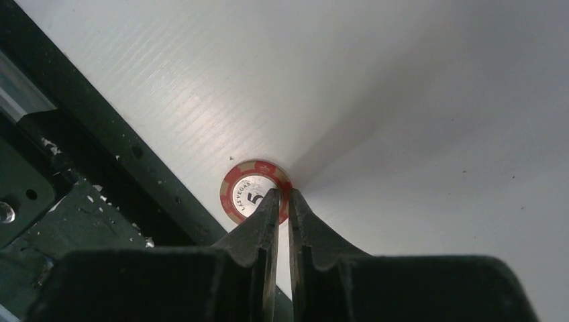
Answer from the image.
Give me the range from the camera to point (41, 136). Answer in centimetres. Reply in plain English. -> The z-distance from the camera to point (41, 136) is 15.3 cm.
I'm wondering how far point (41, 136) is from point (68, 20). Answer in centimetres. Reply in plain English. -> As the crow flies, point (68, 20) to point (41, 136) is 6.3 cm.
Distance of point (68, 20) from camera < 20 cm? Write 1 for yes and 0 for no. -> 1
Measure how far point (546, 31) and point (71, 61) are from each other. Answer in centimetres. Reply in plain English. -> The actual distance between point (546, 31) and point (71, 61) is close to 21.8 cm.
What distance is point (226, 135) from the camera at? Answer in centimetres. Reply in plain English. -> Seen from the camera, point (226, 135) lies at a depth of 14.8 cm.
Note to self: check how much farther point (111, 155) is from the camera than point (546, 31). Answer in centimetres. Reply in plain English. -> The offset in depth of point (111, 155) relative to point (546, 31) is 5.4 cm.
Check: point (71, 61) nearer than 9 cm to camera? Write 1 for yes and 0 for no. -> 0
